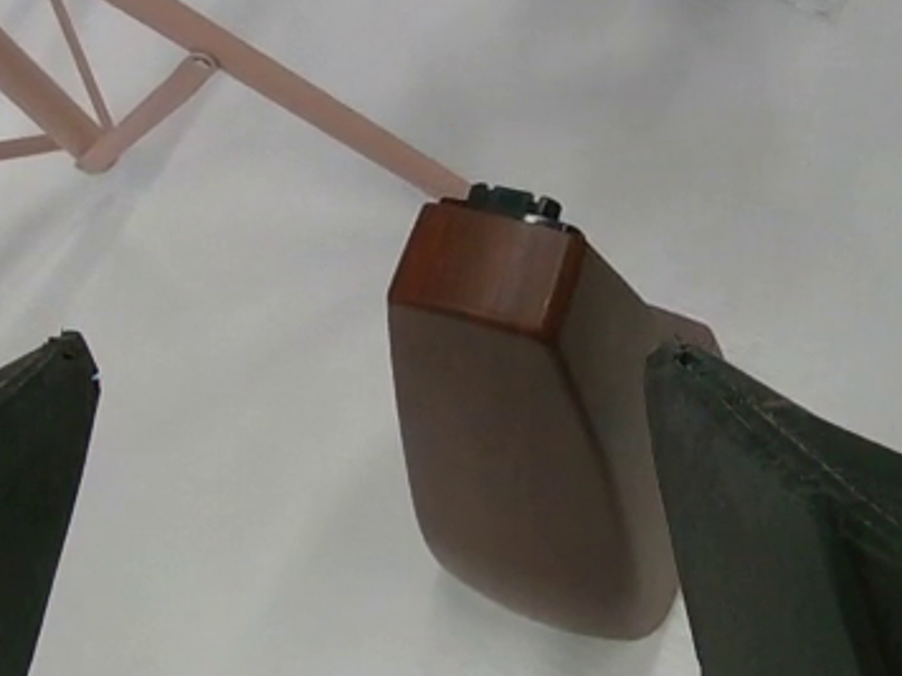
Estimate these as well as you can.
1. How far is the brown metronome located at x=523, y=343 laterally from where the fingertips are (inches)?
right by 1
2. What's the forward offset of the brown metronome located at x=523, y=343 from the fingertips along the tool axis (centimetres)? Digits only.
3
